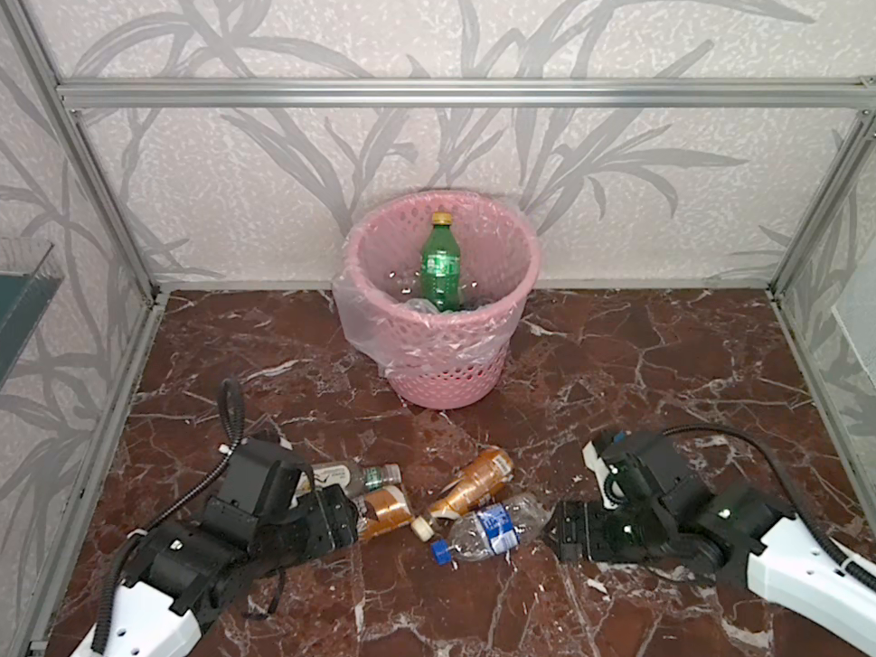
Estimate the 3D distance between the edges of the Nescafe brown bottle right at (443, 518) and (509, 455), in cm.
12.5
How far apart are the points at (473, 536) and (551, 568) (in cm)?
11.4
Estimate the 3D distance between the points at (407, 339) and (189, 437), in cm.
40.7
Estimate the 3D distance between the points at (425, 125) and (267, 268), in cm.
42.6
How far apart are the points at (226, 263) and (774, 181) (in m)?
0.98
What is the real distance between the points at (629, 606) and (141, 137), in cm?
99.4
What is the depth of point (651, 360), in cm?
114.3
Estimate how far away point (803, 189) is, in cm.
113.0
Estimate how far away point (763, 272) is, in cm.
127.9
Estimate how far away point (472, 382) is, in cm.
100.6
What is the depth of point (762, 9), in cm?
90.5
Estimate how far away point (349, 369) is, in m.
1.12
